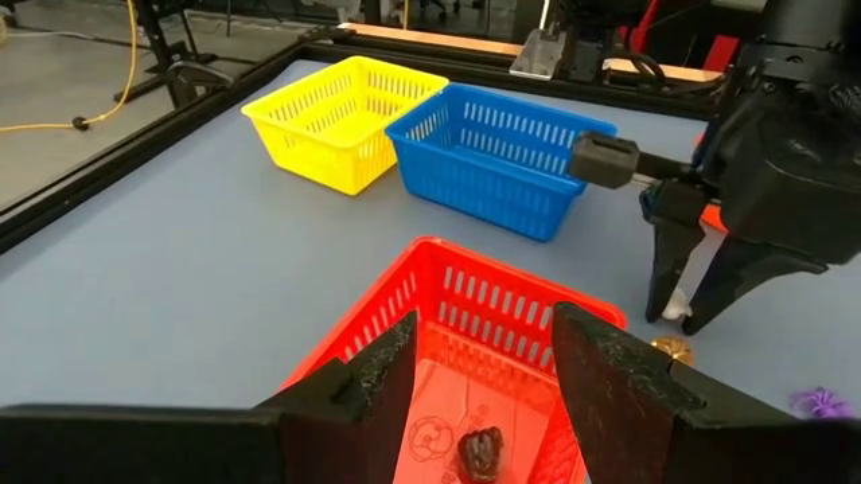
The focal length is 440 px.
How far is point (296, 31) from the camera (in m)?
3.191
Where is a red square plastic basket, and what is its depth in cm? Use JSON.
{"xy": [511, 291], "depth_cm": 22.5}
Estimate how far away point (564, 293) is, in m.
0.212
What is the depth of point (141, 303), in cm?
27.3
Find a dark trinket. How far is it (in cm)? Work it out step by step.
Location: (479, 451)
Edge pixels: (459, 455), (499, 455)
Apparent size = 499 - 459 = 40 px
Actual size ≈ 1.9 cm
Depth = focal length × actual size / apparent size = 440 × 1.9 / 40 = 20.9 cm
